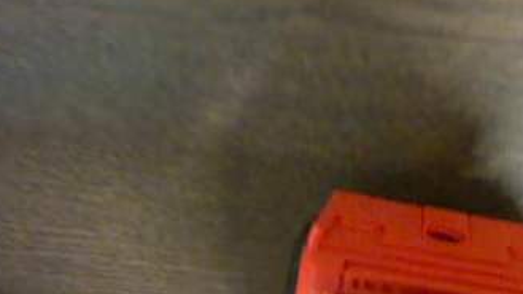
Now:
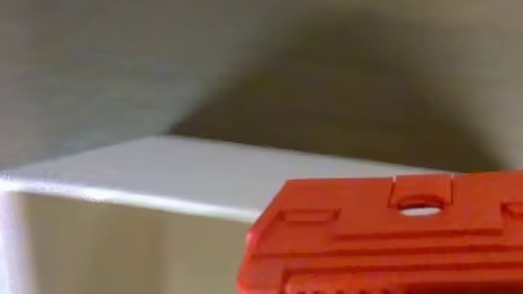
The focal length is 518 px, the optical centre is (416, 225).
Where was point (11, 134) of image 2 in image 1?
out of view
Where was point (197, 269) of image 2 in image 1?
out of view
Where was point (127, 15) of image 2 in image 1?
out of view
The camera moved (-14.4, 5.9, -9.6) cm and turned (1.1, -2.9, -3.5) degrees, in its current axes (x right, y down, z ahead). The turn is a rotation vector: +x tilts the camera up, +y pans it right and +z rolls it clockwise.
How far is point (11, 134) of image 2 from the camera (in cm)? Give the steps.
In image 1: out of view, so can't triangulate
Estimated depth ≈ 27.2 cm
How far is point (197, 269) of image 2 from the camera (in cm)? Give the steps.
In image 1: out of view, so can't triangulate
Estimated depth ≈ 28.1 cm
